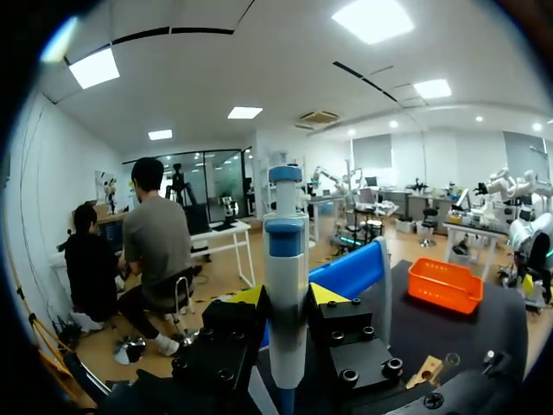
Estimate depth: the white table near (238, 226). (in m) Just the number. 1.744
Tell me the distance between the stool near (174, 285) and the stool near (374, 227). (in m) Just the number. 2.612
